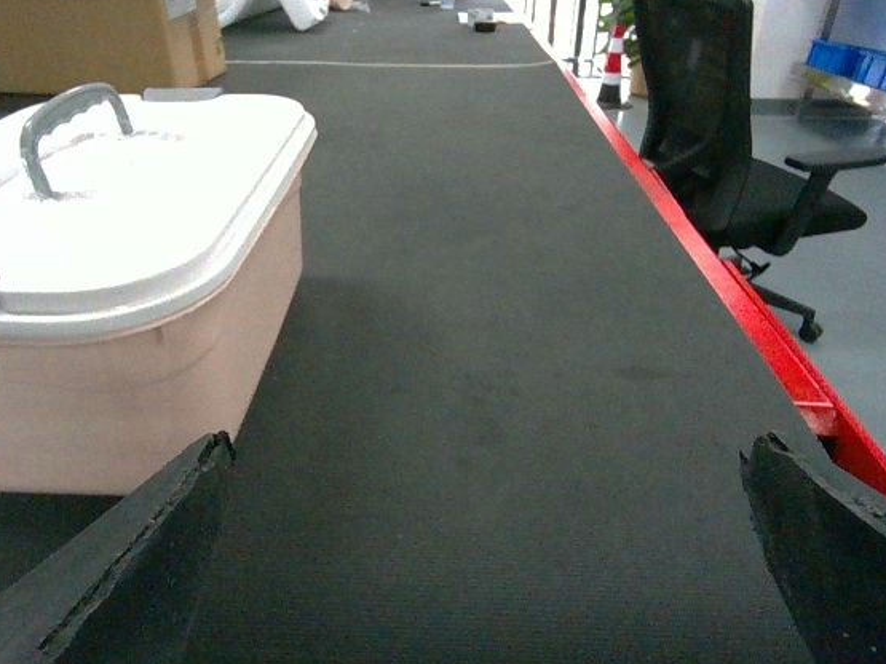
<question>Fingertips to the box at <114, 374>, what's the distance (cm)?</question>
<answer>24.2</answer>
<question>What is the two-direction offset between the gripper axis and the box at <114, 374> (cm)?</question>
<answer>left by 15.4, then down by 10.1</answer>
